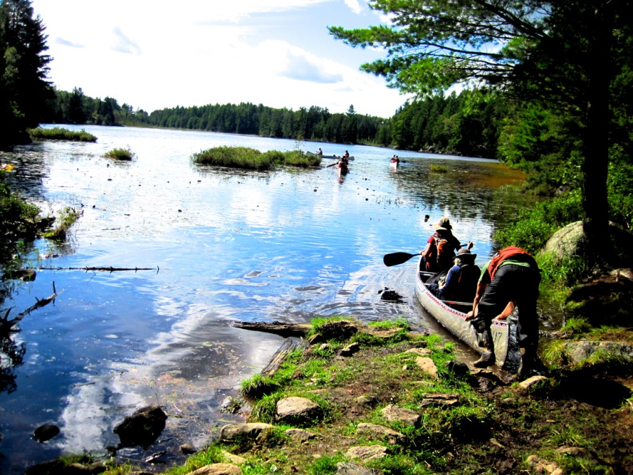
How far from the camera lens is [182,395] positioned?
271 inches

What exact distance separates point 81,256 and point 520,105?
42.4 feet

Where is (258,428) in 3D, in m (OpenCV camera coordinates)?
(-0.63, 2.10, 5.39)

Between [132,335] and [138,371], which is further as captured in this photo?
[132,335]

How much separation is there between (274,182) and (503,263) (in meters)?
28.5

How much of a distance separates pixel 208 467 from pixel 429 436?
219cm

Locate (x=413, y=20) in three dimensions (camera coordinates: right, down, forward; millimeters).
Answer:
(2250, -5053, 11438)

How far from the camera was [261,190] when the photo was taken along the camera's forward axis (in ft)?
97.5

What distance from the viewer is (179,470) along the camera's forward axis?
16.1 ft

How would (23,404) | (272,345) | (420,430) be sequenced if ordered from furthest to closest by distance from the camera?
(272,345) > (23,404) > (420,430)

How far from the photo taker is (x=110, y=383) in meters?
7.13

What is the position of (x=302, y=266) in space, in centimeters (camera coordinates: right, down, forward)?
(-40, 85, 1427)

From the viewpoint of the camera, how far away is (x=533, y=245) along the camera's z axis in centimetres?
1524

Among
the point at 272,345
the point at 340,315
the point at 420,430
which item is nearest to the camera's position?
the point at 420,430

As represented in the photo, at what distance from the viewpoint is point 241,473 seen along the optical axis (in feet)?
14.4

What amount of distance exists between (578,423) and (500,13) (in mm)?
8597

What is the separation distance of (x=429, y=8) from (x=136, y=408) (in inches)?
397

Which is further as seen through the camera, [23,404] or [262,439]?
[23,404]

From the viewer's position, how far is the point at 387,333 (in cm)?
895

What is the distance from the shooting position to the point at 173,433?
5930mm

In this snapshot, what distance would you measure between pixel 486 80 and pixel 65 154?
37744 mm

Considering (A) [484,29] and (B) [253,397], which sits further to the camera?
(A) [484,29]

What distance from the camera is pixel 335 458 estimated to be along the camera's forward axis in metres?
4.51
